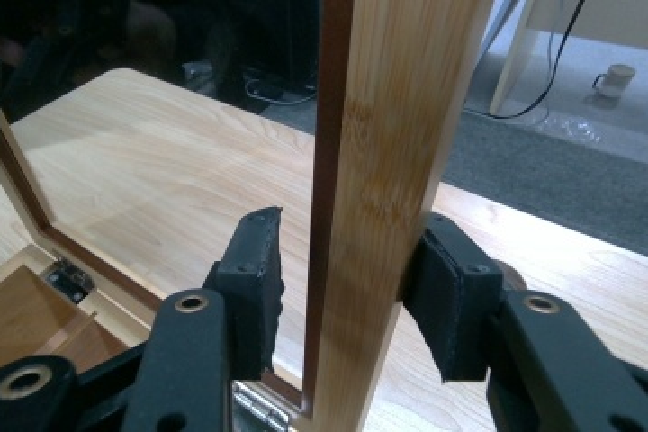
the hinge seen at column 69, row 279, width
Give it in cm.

Approx. 1.6 cm

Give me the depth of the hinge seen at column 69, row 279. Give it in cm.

Approx. 22.9 cm

